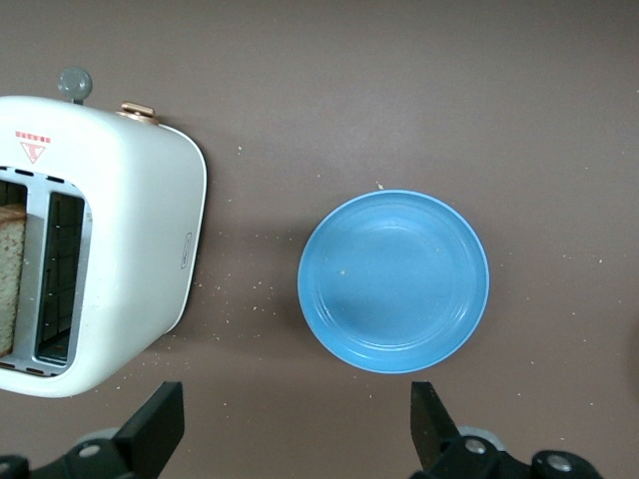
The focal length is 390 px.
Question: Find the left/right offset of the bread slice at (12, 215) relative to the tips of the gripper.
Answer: left 8.1 inches

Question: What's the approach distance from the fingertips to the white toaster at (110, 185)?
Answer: 4.3 inches

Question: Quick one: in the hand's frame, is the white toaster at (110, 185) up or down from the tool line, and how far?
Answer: up 3.7 inches

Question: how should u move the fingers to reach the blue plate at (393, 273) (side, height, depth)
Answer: right 3.4 inches, then up 0.3 inches, then forward 10.2 inches

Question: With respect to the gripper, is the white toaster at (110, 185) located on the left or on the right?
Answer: left

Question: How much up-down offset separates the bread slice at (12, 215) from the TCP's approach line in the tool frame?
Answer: up 2.9 inches

